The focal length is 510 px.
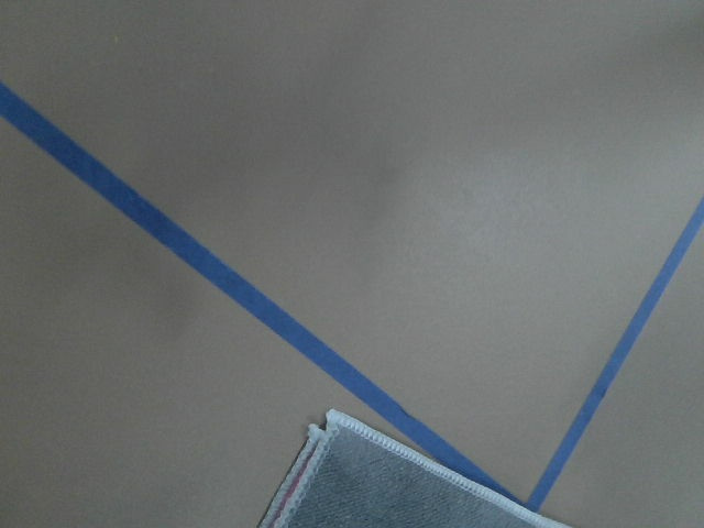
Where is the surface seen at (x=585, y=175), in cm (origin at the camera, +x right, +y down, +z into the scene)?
(14.2, -5.5, 30.9)

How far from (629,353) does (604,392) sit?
0.03 meters

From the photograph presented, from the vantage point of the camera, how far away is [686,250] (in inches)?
13.37

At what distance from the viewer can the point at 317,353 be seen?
0.26m

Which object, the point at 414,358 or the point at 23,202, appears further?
the point at 414,358

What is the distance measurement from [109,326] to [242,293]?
59mm

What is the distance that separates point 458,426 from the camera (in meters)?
0.29

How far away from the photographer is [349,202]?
26.0 cm

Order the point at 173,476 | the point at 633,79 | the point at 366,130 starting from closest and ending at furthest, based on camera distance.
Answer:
the point at 173,476
the point at 366,130
the point at 633,79

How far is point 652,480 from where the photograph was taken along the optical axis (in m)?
0.34

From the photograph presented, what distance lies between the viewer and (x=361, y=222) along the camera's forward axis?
0.26 metres

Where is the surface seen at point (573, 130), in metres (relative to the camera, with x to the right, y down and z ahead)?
(0.133, -0.081, 0.305)

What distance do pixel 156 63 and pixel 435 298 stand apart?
0.18 meters

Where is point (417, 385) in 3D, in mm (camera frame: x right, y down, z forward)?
(36, 65, 277)

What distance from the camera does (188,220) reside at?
9.23 inches

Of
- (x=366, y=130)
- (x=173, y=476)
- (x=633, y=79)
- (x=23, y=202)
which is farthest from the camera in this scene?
(x=633, y=79)

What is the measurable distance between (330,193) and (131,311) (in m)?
0.11

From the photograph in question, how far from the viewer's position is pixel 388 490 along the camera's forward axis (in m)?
0.27

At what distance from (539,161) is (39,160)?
256 mm

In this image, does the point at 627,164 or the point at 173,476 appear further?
the point at 627,164

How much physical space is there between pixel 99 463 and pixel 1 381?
2.14 inches

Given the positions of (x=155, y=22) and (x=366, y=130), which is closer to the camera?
(x=155, y=22)

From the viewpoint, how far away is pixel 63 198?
0.714 feet
